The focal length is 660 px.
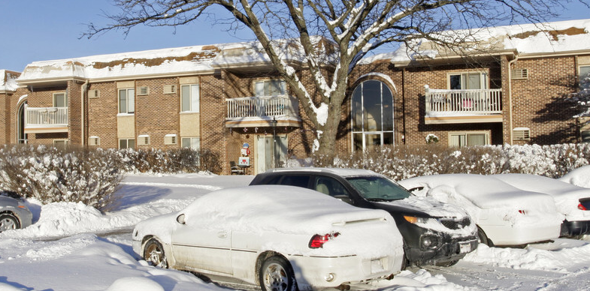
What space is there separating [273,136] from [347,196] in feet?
66.5

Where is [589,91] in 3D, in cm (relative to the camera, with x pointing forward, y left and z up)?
(2477, -1092, 200)

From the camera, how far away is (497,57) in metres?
27.0

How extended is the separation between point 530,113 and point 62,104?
23979 millimetres

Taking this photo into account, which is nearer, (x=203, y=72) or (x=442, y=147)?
(x=442, y=147)

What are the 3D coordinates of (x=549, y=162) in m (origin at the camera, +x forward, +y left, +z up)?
(19.84, -7.52, -0.49)

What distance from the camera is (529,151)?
788 inches

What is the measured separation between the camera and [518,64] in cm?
2724

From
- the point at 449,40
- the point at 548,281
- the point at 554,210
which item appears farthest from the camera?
the point at 449,40

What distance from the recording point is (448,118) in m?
26.9

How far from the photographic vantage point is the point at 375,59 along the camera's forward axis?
29145 millimetres

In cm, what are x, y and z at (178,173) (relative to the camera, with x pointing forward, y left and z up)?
(3121, 551, -133)

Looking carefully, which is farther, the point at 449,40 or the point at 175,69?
the point at 175,69

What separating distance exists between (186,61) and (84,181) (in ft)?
58.8

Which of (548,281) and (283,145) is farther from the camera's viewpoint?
(283,145)

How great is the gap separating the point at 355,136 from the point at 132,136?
11.9 metres

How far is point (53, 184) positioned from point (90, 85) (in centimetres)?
2086

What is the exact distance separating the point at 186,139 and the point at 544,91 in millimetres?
16695

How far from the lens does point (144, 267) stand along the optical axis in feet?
29.5

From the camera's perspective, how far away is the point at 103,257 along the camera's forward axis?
9.43m

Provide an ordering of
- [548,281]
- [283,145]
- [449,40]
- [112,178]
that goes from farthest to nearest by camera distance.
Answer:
[283,145] > [449,40] > [112,178] > [548,281]

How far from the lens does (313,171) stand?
416 inches

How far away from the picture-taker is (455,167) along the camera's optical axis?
18.6 meters
